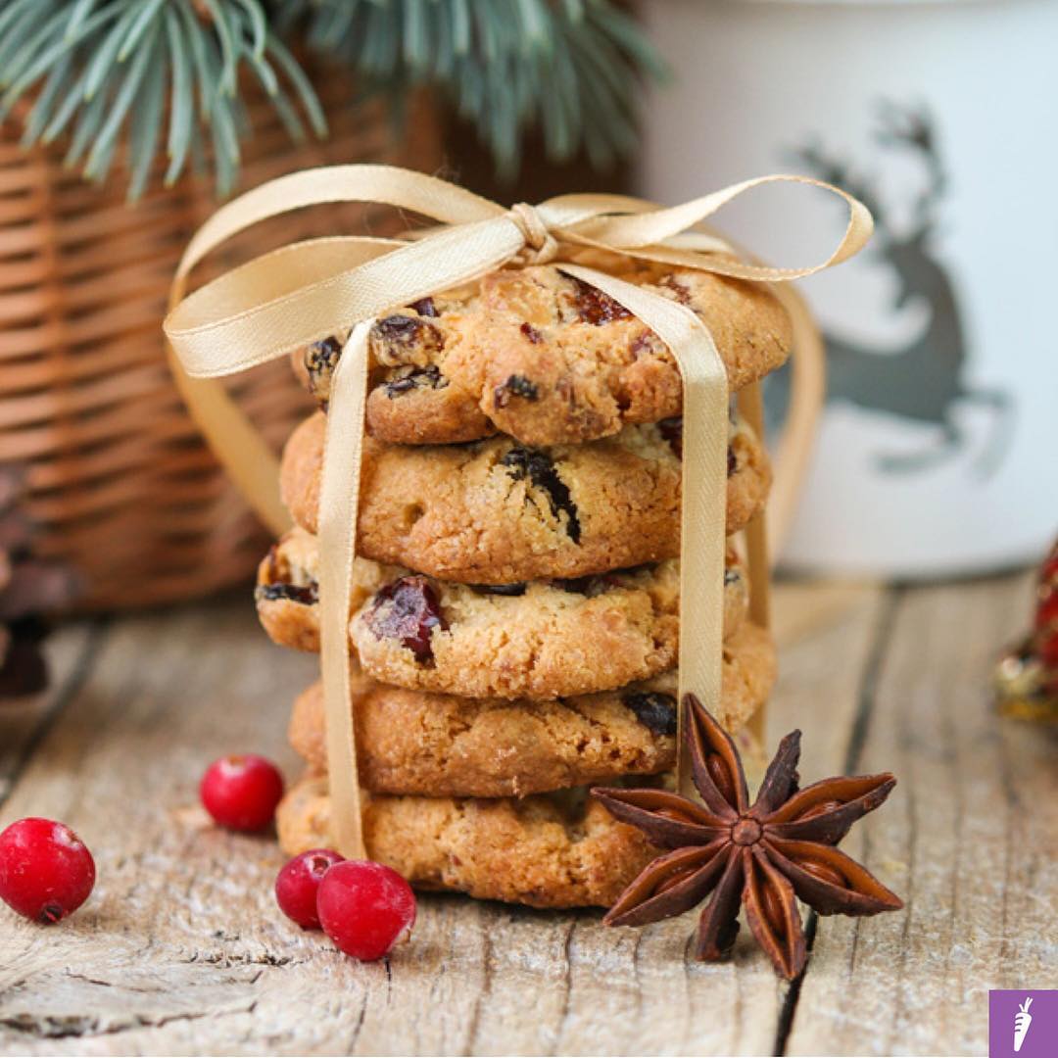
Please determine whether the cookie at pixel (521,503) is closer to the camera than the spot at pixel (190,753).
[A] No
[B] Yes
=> B
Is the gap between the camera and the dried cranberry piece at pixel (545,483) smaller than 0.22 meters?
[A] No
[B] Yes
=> A
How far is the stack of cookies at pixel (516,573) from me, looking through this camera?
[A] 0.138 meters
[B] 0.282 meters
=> B
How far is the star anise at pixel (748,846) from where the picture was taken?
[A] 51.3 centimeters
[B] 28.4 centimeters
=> B
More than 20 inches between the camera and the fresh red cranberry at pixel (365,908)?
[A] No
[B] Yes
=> A
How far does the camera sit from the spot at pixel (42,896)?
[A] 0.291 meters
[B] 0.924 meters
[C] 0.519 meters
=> A
